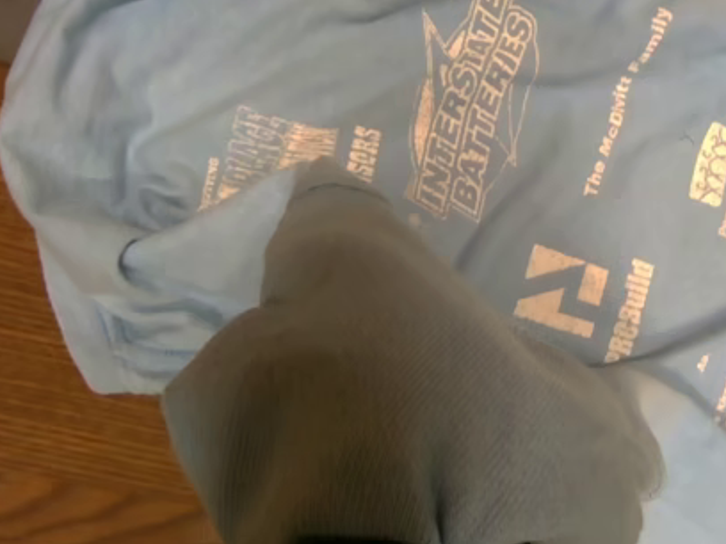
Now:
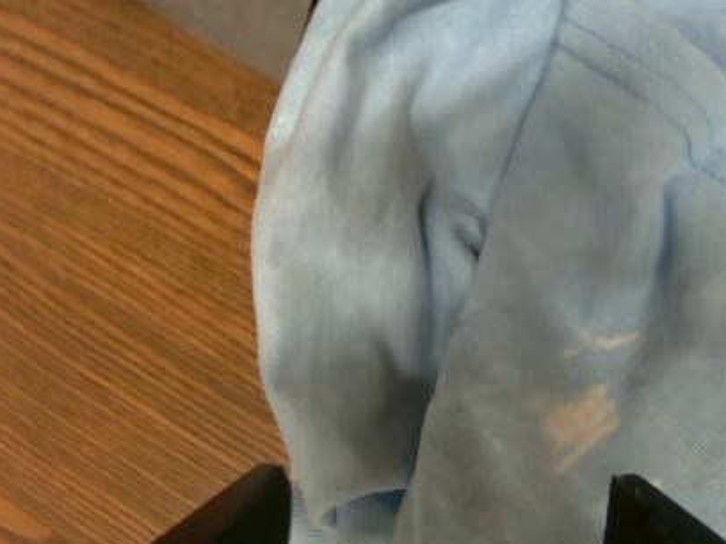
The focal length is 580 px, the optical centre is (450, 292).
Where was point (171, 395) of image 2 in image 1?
out of view
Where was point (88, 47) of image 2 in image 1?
out of view
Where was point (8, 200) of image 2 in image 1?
out of view
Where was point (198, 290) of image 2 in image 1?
out of view
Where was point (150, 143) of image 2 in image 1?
out of view
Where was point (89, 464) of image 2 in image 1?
out of view
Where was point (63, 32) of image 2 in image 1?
out of view
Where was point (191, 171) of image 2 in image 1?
out of view
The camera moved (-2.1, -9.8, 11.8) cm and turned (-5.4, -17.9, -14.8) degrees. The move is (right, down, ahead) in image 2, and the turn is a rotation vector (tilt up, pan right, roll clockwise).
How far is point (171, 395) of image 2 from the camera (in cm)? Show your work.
In image 1: out of view, so can't triangulate
Depth ≈ 19.1 cm
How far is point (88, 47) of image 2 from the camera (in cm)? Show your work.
In image 1: out of view, so can't triangulate
Depth ≈ 18.3 cm
